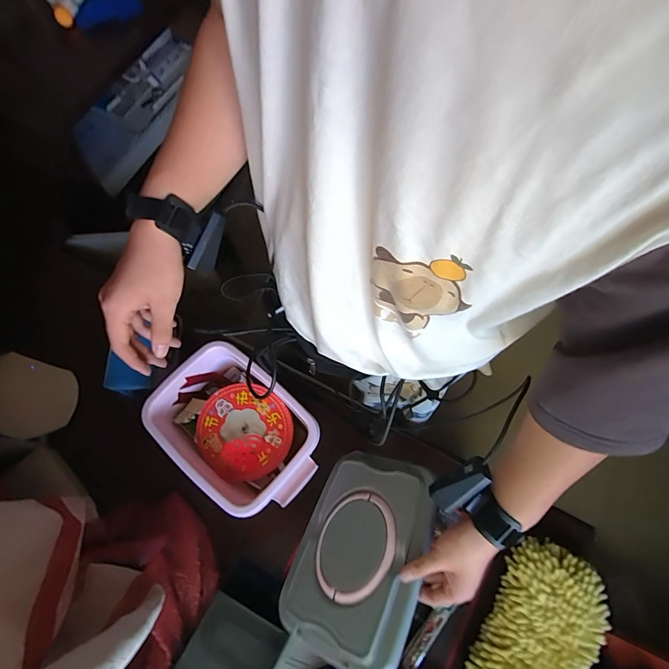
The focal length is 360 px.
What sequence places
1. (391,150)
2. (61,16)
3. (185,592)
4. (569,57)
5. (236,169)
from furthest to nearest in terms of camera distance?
(61,16)
(185,592)
(236,169)
(391,150)
(569,57)

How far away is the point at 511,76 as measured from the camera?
145mm

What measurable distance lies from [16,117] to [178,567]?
131.0cm

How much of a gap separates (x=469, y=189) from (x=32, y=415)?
82.0cm

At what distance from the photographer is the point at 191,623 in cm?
52.6

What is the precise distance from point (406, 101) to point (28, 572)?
60.9cm

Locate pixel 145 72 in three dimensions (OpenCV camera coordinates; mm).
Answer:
(-605, -839, 1257)

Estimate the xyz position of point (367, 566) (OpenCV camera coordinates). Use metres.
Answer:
(0.062, 0.429, 0.641)

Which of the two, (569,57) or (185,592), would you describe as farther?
(185,592)

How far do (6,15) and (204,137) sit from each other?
126.6 centimetres

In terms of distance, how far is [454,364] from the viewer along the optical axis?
389 mm

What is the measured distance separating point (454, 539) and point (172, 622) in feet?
1.398

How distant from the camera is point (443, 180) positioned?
191 millimetres

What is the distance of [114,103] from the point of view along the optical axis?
1244 millimetres

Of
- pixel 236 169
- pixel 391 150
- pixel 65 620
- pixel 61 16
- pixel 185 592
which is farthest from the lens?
pixel 61 16

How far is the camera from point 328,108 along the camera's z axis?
0.702 feet

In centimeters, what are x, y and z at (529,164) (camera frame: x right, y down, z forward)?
(8.7, -7.5, 16.2)

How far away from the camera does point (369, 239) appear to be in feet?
0.933

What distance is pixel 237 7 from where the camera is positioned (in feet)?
0.800

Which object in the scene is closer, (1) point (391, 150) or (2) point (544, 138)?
(2) point (544, 138)

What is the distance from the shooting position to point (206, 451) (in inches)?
23.32

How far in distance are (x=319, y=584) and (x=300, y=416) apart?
0.734 feet
